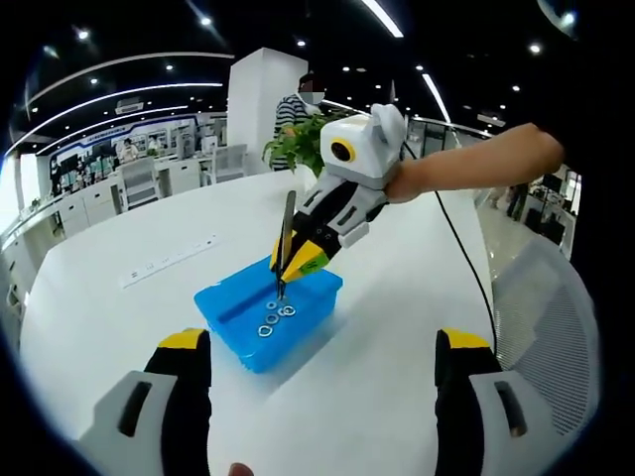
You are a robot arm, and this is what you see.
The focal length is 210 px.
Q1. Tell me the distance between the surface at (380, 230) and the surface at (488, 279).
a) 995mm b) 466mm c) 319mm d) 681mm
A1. c

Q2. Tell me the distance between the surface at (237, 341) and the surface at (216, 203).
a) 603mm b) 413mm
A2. a

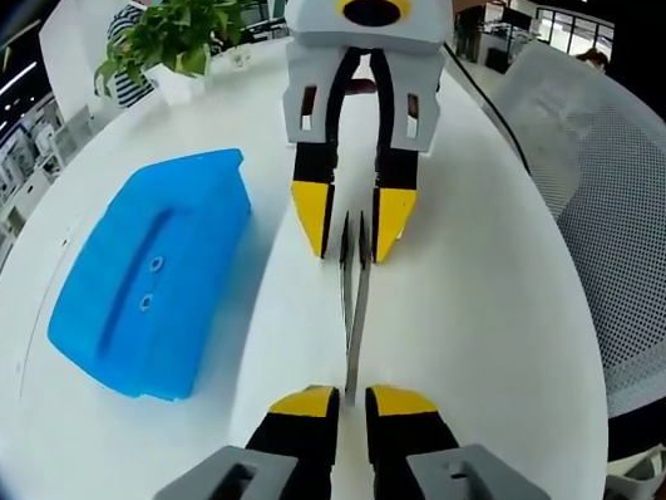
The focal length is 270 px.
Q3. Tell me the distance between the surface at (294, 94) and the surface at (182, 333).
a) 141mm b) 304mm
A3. a

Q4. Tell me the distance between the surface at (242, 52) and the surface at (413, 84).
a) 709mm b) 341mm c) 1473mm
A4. a

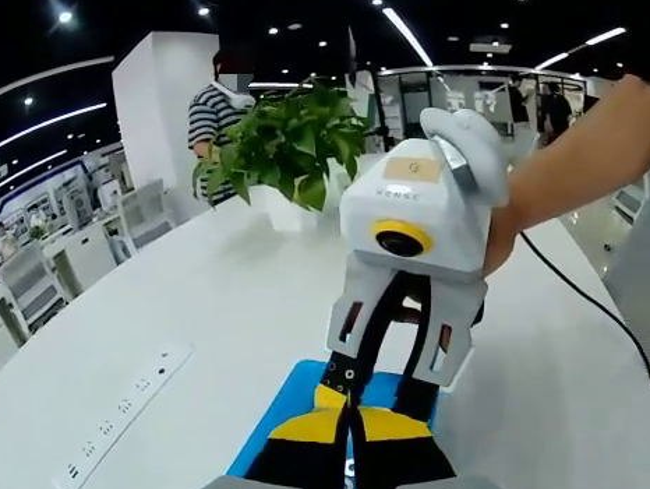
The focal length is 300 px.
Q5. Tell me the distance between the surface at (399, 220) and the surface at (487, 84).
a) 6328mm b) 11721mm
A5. a

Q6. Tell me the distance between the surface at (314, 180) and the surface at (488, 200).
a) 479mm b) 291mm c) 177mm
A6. a

